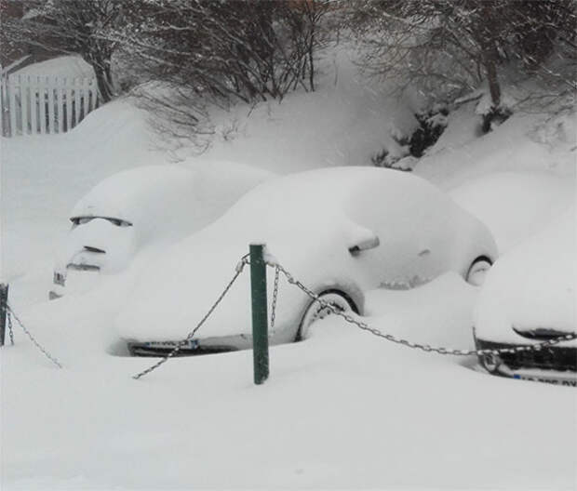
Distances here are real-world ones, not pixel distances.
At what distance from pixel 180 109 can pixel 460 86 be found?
6.01 metres

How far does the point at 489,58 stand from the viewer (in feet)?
44.3

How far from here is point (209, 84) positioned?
1664 centimetres

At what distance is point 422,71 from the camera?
14.4m

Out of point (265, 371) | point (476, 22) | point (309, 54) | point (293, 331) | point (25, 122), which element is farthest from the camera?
point (25, 122)

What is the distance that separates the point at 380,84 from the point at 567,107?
511cm

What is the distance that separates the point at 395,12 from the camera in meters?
13.6

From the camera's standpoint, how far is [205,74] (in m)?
16.4

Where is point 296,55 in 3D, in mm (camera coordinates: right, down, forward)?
(162, -3900, 16172)

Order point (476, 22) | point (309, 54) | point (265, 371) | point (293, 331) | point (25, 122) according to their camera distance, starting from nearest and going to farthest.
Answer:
point (265, 371), point (293, 331), point (476, 22), point (309, 54), point (25, 122)

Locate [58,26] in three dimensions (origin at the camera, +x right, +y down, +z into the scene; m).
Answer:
(-5.98, -5.69, 20.50)

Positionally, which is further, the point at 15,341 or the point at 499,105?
the point at 499,105

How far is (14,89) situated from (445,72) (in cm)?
1098

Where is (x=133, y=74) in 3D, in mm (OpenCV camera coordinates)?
(-3712, -4091, 18906)

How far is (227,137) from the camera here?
15562 mm

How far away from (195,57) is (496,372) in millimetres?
12575

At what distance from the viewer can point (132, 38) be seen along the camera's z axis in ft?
52.8

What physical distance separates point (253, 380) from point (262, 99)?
12.2 metres

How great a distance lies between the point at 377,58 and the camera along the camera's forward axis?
15.2m

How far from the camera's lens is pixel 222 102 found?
55.3 ft

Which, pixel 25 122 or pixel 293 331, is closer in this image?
pixel 293 331

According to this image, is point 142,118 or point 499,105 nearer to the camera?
point 499,105

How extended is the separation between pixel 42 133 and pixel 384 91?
9112mm
